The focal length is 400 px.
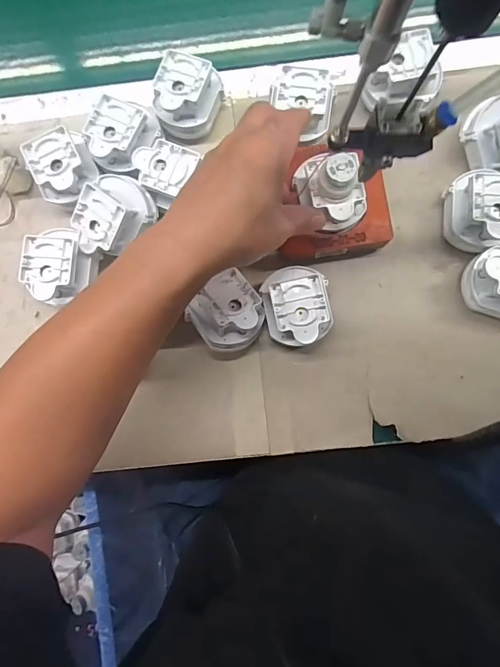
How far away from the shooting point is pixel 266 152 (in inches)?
9.84

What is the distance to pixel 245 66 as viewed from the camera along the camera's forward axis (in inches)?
16.05

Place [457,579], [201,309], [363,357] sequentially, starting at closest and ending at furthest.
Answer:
[457,579] < [201,309] < [363,357]

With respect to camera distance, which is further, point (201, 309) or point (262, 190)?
point (201, 309)

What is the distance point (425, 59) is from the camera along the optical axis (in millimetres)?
347

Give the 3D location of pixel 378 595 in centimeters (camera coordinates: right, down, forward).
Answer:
(7.3, 14.9, 22.5)

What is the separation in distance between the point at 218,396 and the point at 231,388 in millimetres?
14

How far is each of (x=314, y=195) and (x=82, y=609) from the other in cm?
65.0

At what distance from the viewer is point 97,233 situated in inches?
13.82

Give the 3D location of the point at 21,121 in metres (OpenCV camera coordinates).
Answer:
(-0.239, -0.222, 0.415)

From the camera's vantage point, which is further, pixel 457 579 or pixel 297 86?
pixel 297 86

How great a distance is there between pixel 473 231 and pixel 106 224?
0.32 m

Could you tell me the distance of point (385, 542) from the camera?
10.21 inches

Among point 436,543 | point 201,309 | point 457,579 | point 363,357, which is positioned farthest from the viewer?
point 363,357

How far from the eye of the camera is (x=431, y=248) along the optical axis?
38.2 centimetres

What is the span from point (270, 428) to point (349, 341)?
110 mm

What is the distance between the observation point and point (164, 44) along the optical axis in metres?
0.42

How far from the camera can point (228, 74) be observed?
1.331 ft

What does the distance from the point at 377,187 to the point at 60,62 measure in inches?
14.75

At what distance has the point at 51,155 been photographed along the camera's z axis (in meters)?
0.35

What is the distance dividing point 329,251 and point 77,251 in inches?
8.87

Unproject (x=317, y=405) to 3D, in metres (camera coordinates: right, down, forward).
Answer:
(0.063, 0.067, 0.368)

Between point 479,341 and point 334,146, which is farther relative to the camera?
point 479,341
